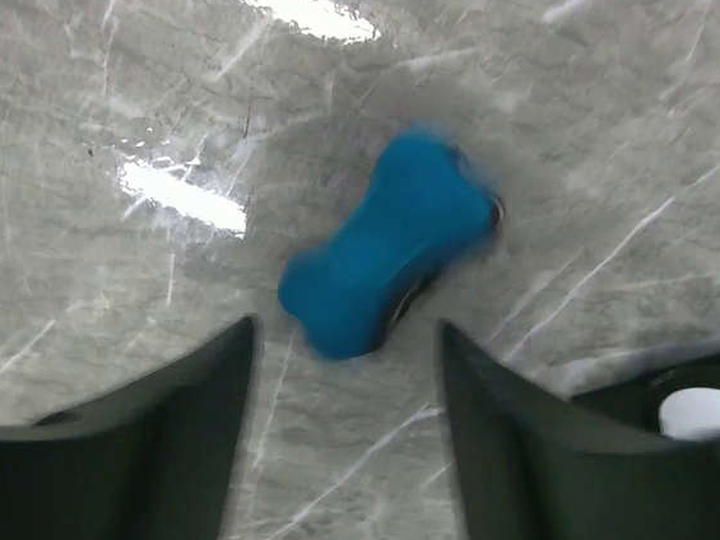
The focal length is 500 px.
**Question:** From the wrist camera view, how far is the blue eraser block from the fingertips?
**Answer:** approximately 2.9 cm

